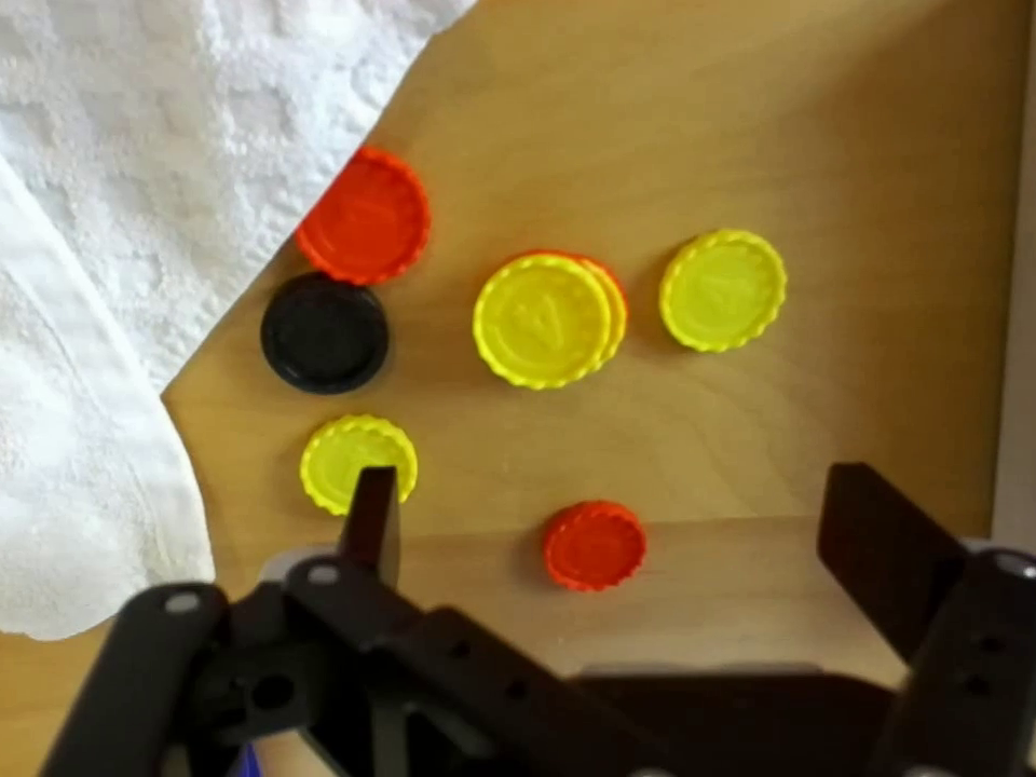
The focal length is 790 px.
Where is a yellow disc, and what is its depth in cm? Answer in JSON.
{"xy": [541, 321], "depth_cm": 18.4}
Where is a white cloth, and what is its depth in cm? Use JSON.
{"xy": [19, 280], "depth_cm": 17.6}
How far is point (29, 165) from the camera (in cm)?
17.2
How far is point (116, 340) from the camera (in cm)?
19.0
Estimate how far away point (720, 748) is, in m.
0.08
